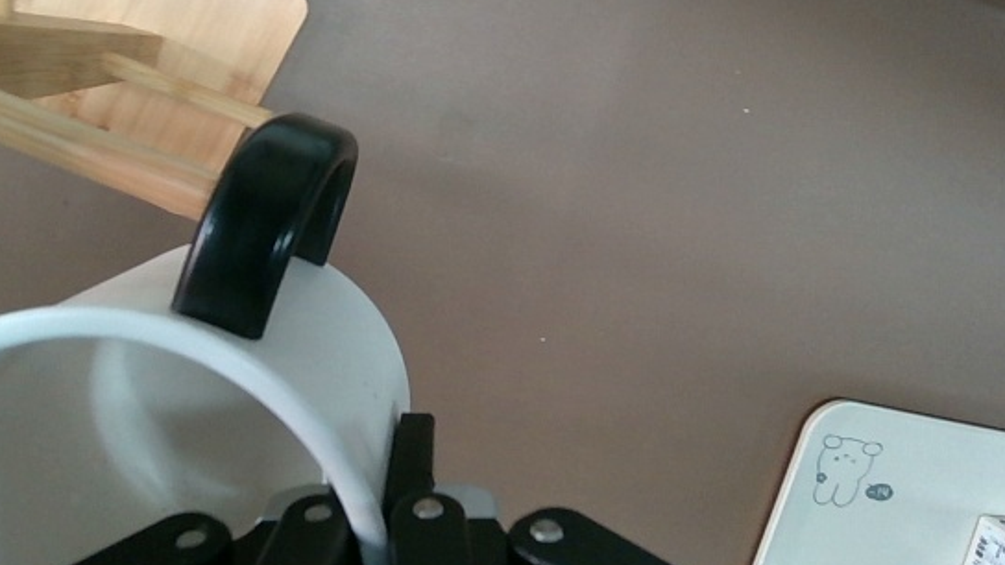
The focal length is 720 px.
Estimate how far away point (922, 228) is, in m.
0.568
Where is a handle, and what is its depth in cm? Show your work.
Location: (281, 191)
Opposite edges: (229, 332), (309, 117)
Span in pixels = √((309 − 229)² + (332 − 117)²) = 229 px
Physical span ≈ 4.0 cm
Distance = focal length × physical span ÷ span in pixels = 720 × 4.0 ÷ 229 = 12.6 cm
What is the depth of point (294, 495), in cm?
12.6
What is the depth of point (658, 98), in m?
0.505
